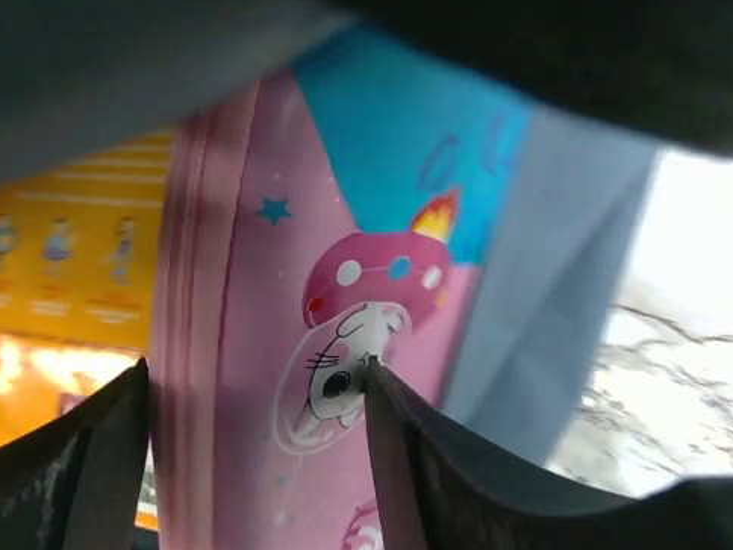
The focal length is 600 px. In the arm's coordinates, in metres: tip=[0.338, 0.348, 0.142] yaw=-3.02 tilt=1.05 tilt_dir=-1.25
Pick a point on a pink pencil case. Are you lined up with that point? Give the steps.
Pink pencil case: at (249, 465)
Going straight down, the gripper lands at: (258, 380)
Offset right in the image ≈ 0.004 m
Offset up in the image ≈ -0.019 m
Image right, in the arm's axes = (cos(yaw), sin(yaw)) = (cos(-3.02), sin(-3.02)) = (-0.993, -0.121)
Image up, in the arm's axes = (-sin(yaw), cos(yaw)) = (0.121, -0.993)
Move = offset right × image right + offset up × image up = 0.004 × (-0.993, -0.121) + (-0.019) × (0.121, -0.993) = (-0.006, 0.018) m
Target = tip + move = (0.338, 0.348) + (-0.006, 0.018) = (0.332, 0.366) m
Length of the move = √((-0.006)² + 0.018²) = 0.019 m
Lined up (within 0.02 m)? 0.019 < 0.02, so yes
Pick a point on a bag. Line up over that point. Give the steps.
Bag: at (552, 284)
Going straight down, the gripper lands at: (258, 380)
Offset right in the image ≈ 0.079 m
Offset up in the image ≈ 0.037 m
Image right, in the arm's axes = (cos(yaw), sin(yaw)) = (cos(-3.02), sin(-3.02)) = (-0.993, -0.121)
Image up, in the arm's axes = (-sin(yaw), cos(yaw)) = (0.121, -0.993)
Move = offset right × image right + offset up × image up = 0.079 × (-0.993, -0.121) + 0.037 × (0.121, -0.993) = (-0.074, -0.046) m
Target = tip + move = (0.338, 0.348) + (-0.074, -0.046) = (0.264, 0.302) m
Length of the move = √((-0.074)² + (-0.046)²) = 0.087 m
Already lined up (within 0.02 m)? 0.087 ≥ 0.02, so no
